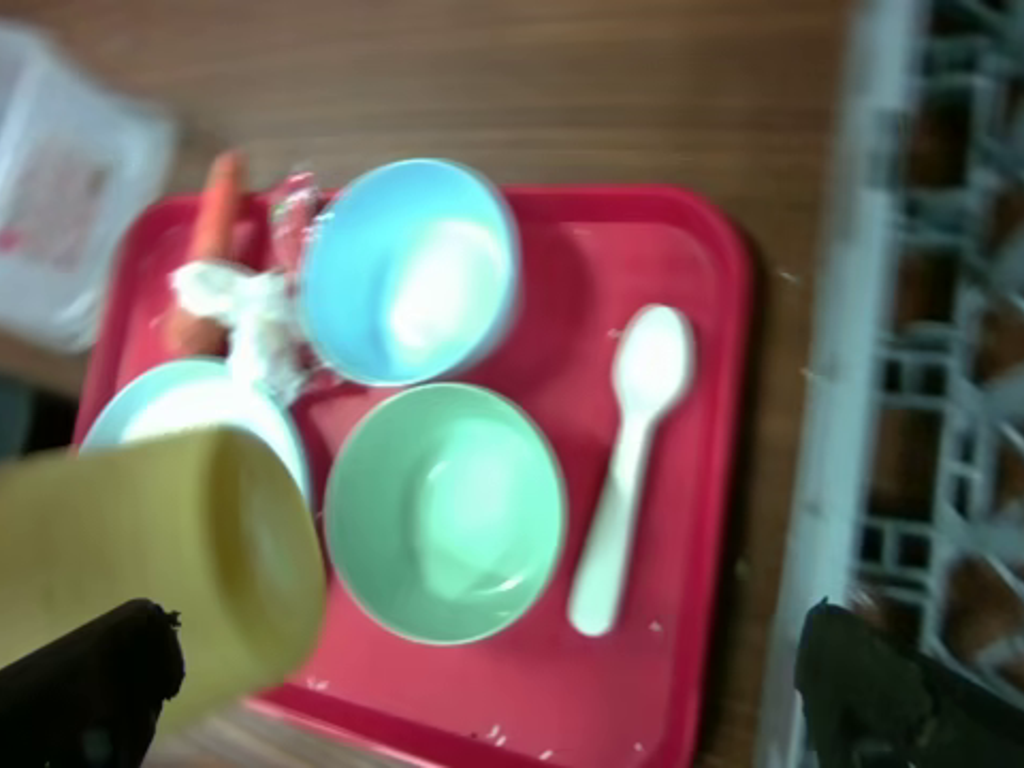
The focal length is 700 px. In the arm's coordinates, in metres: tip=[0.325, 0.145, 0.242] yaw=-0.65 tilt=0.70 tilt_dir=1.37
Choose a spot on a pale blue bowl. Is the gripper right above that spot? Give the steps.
Pale blue bowl: pixel (410, 269)
Going straight down, the gripper lands at: (666, 551)
Offset right in the image ≈ -0.134 m
Offset up in the image ≈ 0.152 m
Image right, in the arm's axes = (cos(yaw), sin(yaw)) = (cos(-0.65), sin(-0.65)) = (0.796, -0.605)
Image up, in the arm's axes = (-sin(yaw), cos(yaw)) = (0.605, 0.796)
Move = offset right × image right + offset up × image up = -0.134 × (0.796, -0.605) + 0.152 × (0.605, 0.796) = (-0.015, 0.202) m
New position = tip + move = (0.325, 0.145) + (-0.015, 0.202) = (0.310, 0.347) m
Distance to move = √((-0.015)² + 0.202²) = 0.203 m
Lined up (within 0.02 m)? 0.203 ≥ 0.02, so no
